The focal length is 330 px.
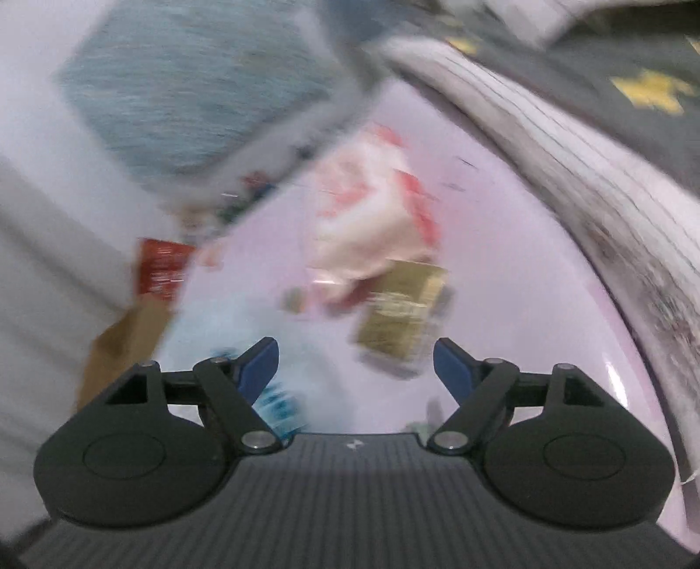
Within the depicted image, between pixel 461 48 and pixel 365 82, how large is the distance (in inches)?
50.83

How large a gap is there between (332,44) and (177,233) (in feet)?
4.49

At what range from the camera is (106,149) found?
1464 millimetres

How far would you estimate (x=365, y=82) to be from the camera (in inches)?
59.26

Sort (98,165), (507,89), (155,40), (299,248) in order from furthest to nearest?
(98,165) → (155,40) → (299,248) → (507,89)

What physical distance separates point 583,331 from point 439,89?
34.2cm

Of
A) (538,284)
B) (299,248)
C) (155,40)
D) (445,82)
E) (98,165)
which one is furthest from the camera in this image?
(98,165)

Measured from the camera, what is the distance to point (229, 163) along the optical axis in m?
1.70

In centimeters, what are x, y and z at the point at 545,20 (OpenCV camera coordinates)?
(26.0, -33.9, 29.0)

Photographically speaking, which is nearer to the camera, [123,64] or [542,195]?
[542,195]

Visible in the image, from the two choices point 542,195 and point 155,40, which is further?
point 155,40

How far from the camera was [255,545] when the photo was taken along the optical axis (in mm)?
32

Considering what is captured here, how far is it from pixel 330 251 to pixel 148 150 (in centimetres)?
179.5

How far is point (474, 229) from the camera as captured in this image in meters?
0.29

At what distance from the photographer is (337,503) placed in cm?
4.2

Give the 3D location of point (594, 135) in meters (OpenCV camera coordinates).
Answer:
(0.207, -0.117, 0.210)

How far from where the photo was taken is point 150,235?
1562 mm

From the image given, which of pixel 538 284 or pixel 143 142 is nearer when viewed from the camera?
pixel 538 284

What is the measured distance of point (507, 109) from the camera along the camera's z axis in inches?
10.66

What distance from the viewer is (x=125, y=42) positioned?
1.09 meters

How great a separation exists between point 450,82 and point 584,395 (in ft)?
1.29

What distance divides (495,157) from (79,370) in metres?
1.75

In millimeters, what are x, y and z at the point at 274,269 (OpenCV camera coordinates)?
(-115, -1, 468)
